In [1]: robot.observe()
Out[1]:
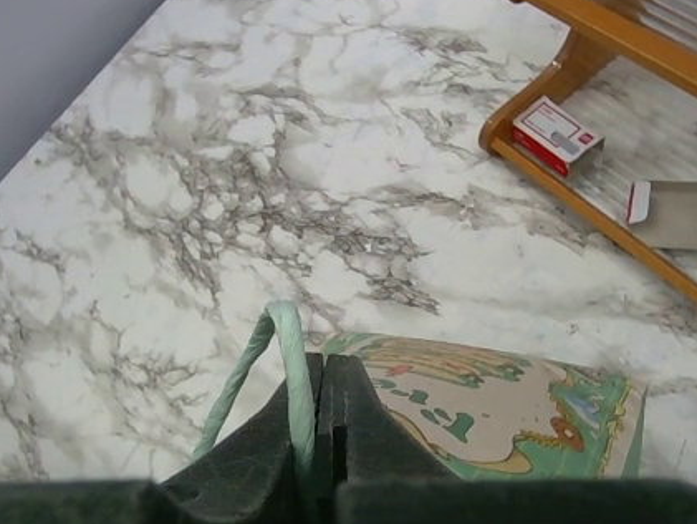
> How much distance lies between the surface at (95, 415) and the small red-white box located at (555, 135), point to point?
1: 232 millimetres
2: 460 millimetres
2
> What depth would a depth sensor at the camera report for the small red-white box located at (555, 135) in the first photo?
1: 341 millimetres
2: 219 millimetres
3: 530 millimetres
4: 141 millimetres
3
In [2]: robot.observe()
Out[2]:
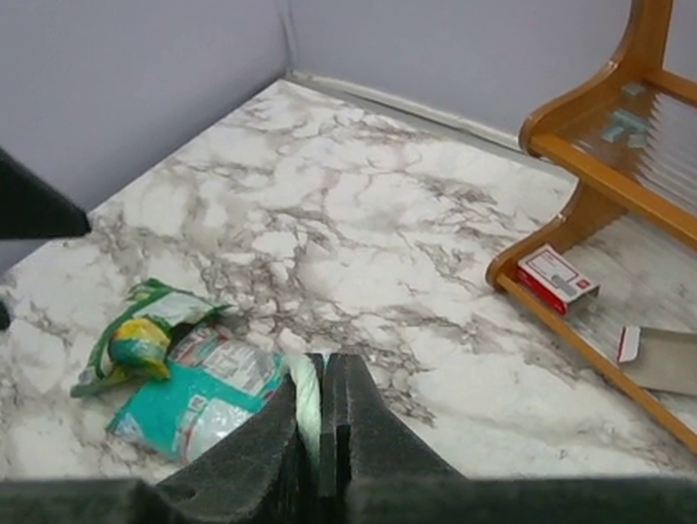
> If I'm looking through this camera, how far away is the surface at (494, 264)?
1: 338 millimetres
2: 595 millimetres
2
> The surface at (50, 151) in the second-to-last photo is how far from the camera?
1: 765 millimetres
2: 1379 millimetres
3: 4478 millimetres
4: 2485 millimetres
1
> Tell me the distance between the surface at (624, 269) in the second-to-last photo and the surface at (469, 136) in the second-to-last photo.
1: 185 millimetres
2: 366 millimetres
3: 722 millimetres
1
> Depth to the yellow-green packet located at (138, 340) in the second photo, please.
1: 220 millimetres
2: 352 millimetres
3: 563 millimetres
3
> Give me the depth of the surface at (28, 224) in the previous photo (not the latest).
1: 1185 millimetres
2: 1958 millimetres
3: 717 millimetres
3
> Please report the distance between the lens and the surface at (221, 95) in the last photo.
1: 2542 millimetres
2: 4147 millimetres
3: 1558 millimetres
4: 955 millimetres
4
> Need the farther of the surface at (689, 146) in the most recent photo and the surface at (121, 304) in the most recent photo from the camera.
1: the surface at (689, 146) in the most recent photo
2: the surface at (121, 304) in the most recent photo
2
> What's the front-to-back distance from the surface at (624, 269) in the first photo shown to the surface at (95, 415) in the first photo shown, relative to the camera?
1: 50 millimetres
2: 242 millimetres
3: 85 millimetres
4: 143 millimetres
3
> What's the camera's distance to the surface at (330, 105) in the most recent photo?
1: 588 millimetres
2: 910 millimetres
2
